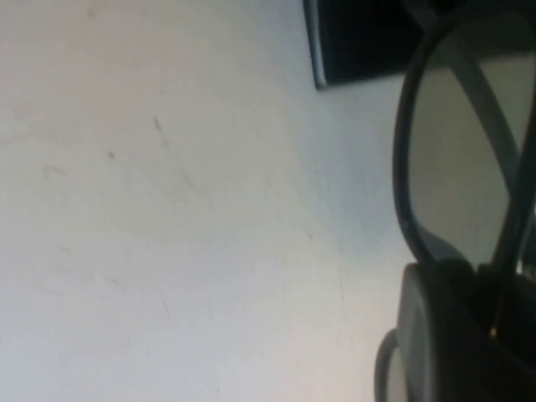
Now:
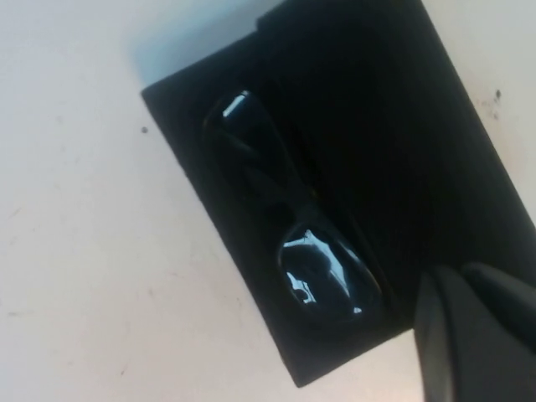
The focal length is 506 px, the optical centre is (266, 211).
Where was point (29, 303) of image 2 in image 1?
out of view
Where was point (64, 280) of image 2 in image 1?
out of view
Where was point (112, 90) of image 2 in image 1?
out of view
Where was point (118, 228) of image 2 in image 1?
out of view
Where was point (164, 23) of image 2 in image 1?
out of view
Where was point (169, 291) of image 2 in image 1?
out of view
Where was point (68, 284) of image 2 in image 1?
out of view
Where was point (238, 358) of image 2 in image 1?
[246, 20]
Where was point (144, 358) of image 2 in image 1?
out of view
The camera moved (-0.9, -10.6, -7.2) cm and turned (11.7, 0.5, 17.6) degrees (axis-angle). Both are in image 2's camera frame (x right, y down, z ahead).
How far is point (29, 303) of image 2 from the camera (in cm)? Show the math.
Match in image 1: out of view, so can't triangulate
Depth: about 27.3 cm
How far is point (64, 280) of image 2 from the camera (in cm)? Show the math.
Match in image 1: out of view, so can't triangulate
Depth: about 27.3 cm
